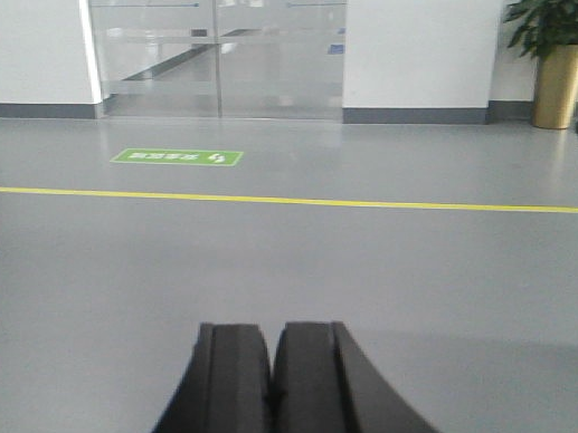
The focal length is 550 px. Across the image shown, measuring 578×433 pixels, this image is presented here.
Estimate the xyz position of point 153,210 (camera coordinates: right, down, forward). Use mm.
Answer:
(-599, -27, 2442)

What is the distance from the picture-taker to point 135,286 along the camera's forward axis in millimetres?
1860

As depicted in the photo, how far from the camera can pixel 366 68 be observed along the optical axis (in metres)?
3.58

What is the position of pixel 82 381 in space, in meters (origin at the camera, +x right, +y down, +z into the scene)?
(-0.538, 0.430, 1.440)

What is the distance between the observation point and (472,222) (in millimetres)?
2276

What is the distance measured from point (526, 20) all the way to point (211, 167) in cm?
205.5

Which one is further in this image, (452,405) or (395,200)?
(395,200)

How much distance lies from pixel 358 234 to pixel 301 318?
627 mm

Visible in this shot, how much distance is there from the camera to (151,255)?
2064 mm

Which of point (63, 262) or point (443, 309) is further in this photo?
point (63, 262)

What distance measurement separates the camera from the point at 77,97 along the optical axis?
384.3 cm

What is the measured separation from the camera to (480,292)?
180.2cm

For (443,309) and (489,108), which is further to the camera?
(489,108)

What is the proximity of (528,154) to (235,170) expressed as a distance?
61.96 inches

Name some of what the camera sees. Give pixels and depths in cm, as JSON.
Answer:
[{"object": "potted plant", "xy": [564, 41], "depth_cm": 324.3}]

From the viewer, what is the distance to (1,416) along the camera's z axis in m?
1.33

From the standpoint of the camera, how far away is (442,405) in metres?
1.36

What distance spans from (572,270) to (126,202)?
1.82 metres
